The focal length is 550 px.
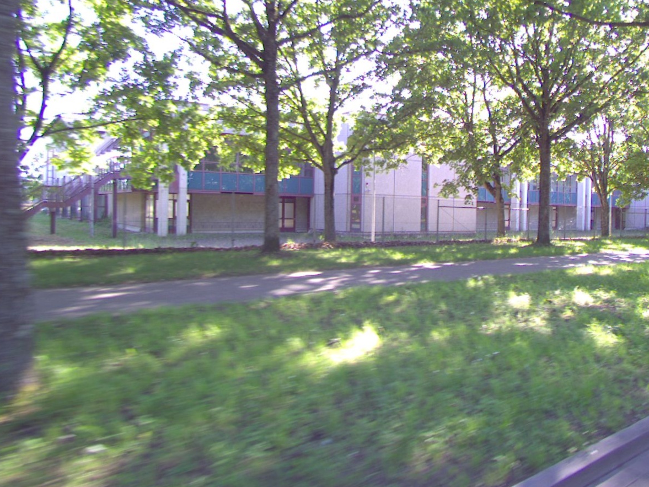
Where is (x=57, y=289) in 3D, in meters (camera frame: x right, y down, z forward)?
(-3.92, 0.64, 8.53)

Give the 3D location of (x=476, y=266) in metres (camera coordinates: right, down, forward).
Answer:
(3.59, 0.51, 12.68)

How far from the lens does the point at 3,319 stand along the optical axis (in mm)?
6426

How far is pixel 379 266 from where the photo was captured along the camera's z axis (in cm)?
1217

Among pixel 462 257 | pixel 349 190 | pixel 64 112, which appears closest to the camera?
pixel 462 257

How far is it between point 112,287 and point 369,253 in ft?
23.8

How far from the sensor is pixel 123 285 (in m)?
9.04

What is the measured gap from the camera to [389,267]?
39.3ft

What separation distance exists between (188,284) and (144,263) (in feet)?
7.91

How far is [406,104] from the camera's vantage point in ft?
57.8

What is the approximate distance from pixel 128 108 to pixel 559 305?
13.8 m

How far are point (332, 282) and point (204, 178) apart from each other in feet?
89.3

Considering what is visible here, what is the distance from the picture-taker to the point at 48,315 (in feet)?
22.1

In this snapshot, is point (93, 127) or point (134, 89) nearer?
point (134, 89)

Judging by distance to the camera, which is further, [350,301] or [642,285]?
[642,285]

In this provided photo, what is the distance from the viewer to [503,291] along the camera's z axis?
8.79 metres

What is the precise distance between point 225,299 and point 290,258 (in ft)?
16.8

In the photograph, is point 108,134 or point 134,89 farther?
point 108,134

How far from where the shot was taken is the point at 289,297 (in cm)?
799

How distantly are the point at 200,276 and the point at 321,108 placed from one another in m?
14.0

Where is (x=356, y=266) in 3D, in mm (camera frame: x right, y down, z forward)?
(730, 479, 12136)

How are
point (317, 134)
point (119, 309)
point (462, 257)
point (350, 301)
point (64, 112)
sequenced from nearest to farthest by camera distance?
1. point (119, 309)
2. point (350, 301)
3. point (462, 257)
4. point (64, 112)
5. point (317, 134)

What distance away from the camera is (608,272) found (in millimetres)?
11700
